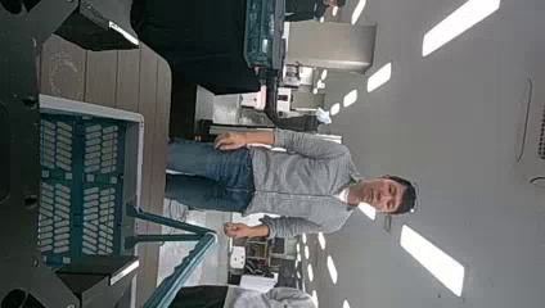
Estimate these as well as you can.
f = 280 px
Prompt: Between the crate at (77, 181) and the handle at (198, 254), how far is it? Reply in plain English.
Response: Around 0.7 feet, point to point.

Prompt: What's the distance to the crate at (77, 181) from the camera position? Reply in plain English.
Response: I'd estimate 1.2 feet.

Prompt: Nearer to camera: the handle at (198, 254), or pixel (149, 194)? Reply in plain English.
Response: the handle at (198, 254)

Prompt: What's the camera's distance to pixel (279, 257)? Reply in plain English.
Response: 23.1 feet, roughly.

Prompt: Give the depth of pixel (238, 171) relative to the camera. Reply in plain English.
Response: Depth: 4.2 feet.

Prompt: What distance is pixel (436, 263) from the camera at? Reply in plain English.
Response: Looks like 8.9 feet.

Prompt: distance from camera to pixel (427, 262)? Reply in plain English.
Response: 9.3 feet.

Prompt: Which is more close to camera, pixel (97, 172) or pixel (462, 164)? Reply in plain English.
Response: Should be pixel (97, 172).

